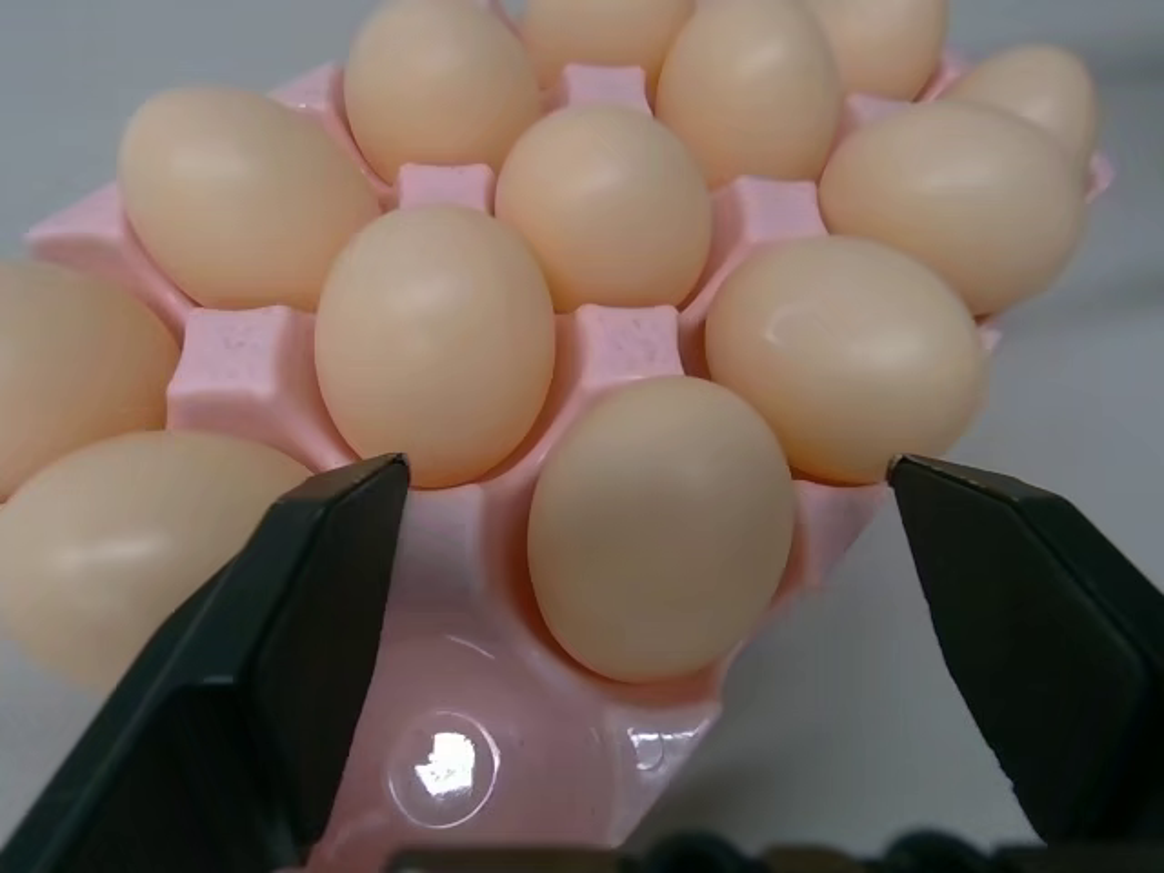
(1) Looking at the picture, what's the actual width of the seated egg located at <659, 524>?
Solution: about 3.6 cm
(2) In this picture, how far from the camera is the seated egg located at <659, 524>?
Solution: about 9.1 cm
